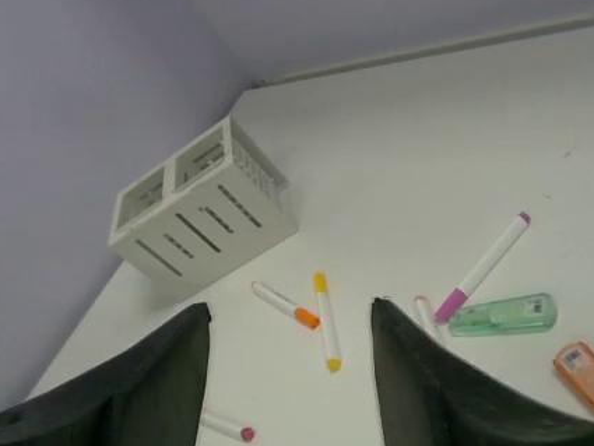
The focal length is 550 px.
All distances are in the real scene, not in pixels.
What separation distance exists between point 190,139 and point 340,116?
1.069 ft

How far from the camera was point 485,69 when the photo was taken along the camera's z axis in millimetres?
655

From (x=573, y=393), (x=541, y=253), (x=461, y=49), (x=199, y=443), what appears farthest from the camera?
(x=461, y=49)

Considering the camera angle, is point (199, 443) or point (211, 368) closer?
point (199, 443)

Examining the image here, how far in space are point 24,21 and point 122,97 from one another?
170 millimetres

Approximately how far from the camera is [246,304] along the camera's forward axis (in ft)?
2.100

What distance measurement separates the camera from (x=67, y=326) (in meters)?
0.864

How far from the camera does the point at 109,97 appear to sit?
2.904ft

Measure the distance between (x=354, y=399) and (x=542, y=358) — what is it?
0.524ft

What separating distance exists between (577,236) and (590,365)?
0.396ft

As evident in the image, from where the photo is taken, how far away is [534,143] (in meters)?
0.537

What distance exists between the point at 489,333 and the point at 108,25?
2.435ft

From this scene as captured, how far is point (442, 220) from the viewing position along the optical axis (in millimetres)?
543

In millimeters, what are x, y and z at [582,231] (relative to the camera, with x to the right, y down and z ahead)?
(234, 7, 445)

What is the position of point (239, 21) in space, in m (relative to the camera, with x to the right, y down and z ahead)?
(-0.100, -0.352, 0.978)

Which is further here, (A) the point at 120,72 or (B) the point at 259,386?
(A) the point at 120,72

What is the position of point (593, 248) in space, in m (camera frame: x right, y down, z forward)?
(0.235, 0.020, 0.430)

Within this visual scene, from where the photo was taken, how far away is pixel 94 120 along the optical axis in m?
0.870

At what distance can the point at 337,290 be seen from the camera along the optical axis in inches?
22.34

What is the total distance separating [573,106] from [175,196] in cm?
42.6

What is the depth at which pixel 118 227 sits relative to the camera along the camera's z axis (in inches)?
26.06

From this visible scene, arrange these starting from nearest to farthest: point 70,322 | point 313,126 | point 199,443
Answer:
1. point 199,443
2. point 313,126
3. point 70,322
